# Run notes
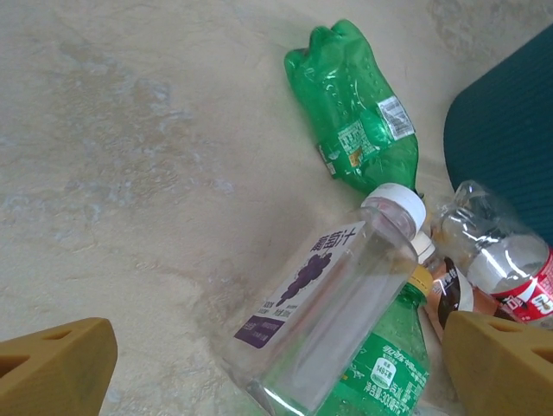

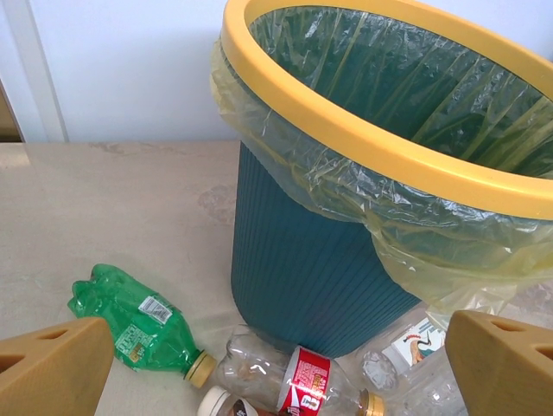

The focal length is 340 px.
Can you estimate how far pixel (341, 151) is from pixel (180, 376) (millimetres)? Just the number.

299

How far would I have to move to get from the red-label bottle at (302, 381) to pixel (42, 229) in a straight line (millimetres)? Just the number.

360

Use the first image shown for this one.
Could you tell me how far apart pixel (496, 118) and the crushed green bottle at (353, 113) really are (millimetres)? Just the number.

124

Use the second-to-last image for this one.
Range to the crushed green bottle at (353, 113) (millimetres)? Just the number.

241

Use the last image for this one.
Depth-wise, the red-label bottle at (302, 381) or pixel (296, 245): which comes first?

pixel (296, 245)

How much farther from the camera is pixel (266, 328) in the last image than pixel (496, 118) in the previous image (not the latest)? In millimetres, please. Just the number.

81

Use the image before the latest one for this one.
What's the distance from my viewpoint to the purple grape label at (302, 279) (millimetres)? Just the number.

204

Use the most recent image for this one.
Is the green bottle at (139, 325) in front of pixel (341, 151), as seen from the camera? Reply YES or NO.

NO

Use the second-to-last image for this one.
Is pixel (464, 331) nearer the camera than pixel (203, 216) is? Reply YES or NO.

YES

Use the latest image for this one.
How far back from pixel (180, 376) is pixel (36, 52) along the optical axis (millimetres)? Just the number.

117

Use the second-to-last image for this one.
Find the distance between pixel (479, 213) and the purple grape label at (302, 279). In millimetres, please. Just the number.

143

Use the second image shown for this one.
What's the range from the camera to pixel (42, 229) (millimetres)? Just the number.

417

